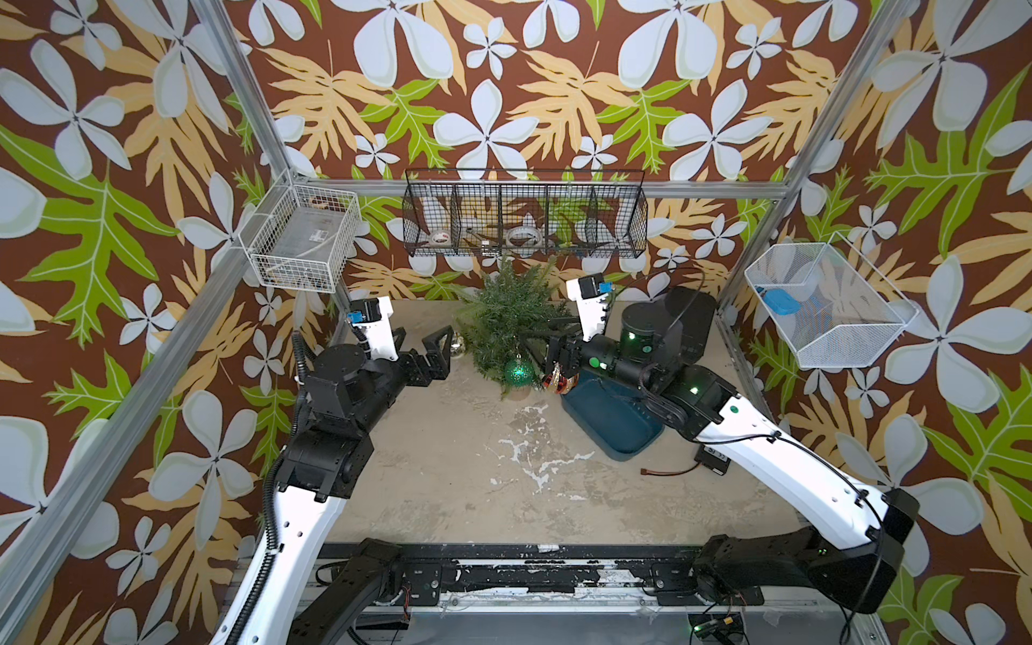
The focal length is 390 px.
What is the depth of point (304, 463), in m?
0.44
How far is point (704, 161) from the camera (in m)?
0.92
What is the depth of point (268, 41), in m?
0.74
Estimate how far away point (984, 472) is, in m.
0.55
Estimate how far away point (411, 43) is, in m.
0.74
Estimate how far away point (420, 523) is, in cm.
83.3
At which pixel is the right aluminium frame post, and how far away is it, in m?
(880, 34), 0.716 m
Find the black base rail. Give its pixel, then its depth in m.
(429, 575), 0.764 m
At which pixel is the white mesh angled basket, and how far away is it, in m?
(848, 313), 0.795 m
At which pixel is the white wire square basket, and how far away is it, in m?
(303, 237), 0.875 m
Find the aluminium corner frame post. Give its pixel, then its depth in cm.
(223, 35), 70.9 cm
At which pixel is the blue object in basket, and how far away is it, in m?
(780, 301), 0.877 m
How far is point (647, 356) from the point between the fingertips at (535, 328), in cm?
20.6
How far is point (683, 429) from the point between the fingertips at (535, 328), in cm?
26.8
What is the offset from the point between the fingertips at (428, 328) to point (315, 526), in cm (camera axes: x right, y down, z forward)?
-7.0, 22.0, -22.7
